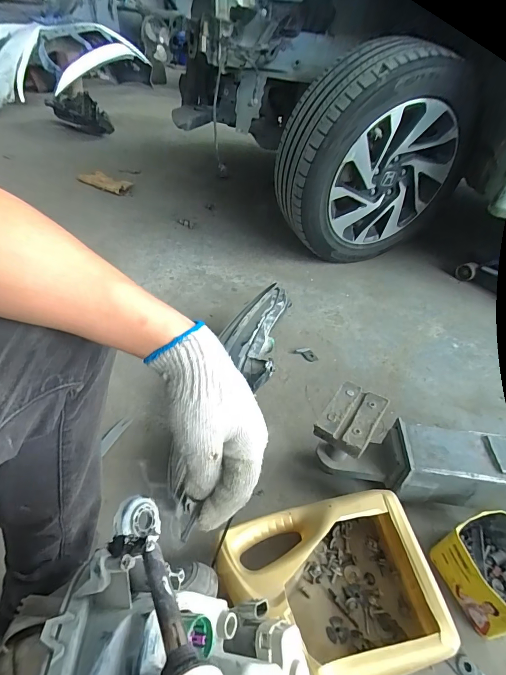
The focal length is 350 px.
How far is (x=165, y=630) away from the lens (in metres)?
0.182

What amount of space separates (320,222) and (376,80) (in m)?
0.362

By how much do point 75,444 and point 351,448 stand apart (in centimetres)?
38.2

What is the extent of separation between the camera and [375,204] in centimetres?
115.7

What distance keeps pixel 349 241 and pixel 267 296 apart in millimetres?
519

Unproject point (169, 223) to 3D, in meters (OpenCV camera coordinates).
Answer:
(-0.339, -0.463, 1.429)

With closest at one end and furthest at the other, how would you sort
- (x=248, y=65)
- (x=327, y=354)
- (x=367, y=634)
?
(x=367, y=634), (x=327, y=354), (x=248, y=65)

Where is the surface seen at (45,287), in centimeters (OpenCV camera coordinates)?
(-13.9, -3.3, 23.5)

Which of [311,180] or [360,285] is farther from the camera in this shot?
[360,285]

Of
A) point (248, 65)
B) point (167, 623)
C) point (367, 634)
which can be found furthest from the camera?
point (248, 65)

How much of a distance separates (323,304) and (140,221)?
0.861 metres

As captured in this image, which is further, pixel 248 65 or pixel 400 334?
pixel 248 65

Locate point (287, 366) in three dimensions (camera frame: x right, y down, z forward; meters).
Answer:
(0.086, 0.074, 0.889)

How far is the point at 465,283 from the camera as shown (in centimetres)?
131.5

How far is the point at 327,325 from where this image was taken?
1.040 meters

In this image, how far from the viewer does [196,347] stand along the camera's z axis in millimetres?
257

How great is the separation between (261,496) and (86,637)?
45.5 cm

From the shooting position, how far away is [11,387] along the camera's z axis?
263mm

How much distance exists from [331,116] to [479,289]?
0.843 meters

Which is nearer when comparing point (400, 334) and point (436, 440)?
point (436, 440)

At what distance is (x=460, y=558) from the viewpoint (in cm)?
52.5

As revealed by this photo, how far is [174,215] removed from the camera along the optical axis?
148.1 cm

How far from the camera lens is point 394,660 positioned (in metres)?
0.422
